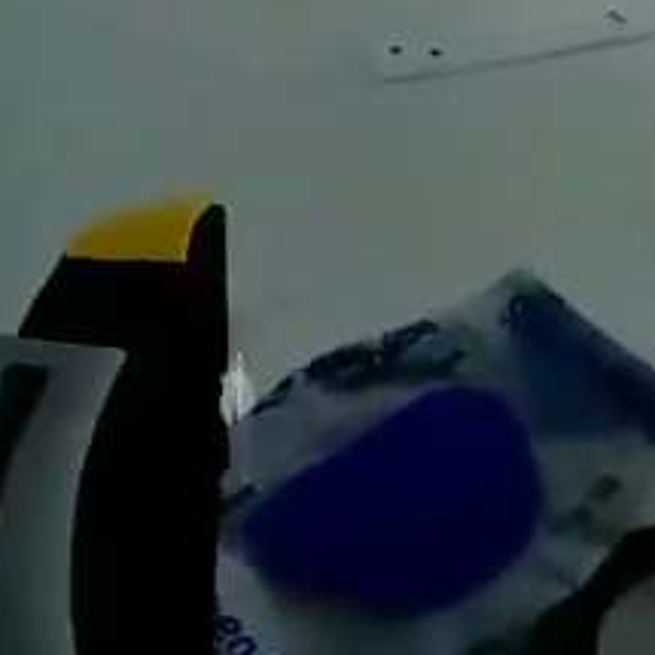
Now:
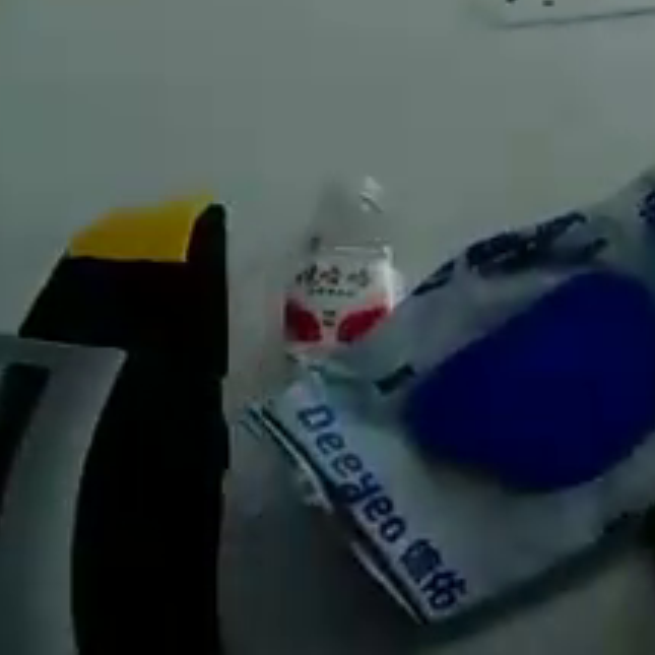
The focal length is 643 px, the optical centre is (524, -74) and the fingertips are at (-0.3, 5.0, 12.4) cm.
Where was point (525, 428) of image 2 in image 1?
[374, 554]
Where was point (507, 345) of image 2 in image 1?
[354, 467]
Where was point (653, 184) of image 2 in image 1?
[516, 287]
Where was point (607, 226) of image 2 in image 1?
[465, 336]
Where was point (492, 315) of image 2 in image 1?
[336, 435]
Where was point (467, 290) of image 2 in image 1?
[308, 408]
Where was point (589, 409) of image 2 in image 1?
[444, 537]
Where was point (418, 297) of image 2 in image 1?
[256, 415]
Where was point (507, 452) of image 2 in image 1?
[358, 578]
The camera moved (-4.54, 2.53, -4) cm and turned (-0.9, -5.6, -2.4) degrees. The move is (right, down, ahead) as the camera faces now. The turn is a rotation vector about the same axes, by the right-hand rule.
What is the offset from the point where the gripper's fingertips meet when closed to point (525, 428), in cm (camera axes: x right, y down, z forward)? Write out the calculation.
Same point in image 1: (374, 554)
Lens distortion: too large to triangulate
Depth by eye ≈ 17.8 cm
Right of the camera ≈ 0.0 cm
Down from the camera ≈ 17.9 cm
Offset = (right, down, depth) - fingertips = (0.0, 17.9, 17.8) - (-0.3, 5.0, 12.4) = (0.3, 12.9, 5.4) cm
Between the fingers? no
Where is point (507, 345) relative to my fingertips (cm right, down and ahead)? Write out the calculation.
Same point in image 1: (354, 467)
Lens distortion: too large to triangulate
Depth by eye ≈ 20.6 cm
Right of the camera ≈ -0.7 cm
Down from the camera ≈ 15.9 cm
Offset = (right, down, depth) - fingertips = (-0.7, 15.9, 20.6) - (-0.3, 5.0, 12.4) = (-0.4, 10.9, 8.2) cm
Between the fingers? no
